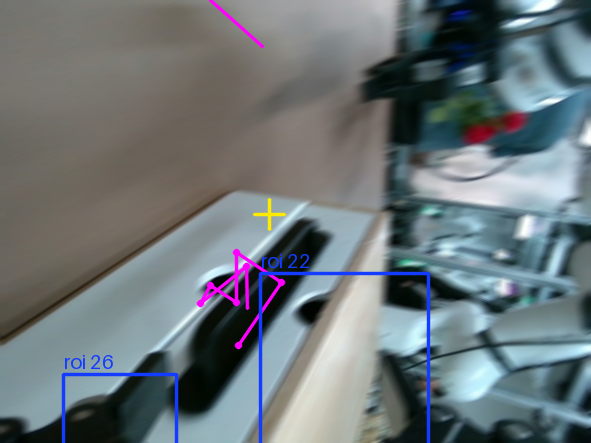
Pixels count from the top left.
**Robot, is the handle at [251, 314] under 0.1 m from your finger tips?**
Yep.

